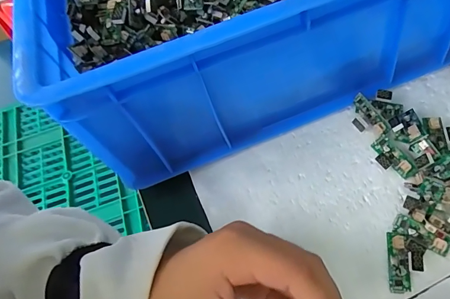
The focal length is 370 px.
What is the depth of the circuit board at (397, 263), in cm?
25.6
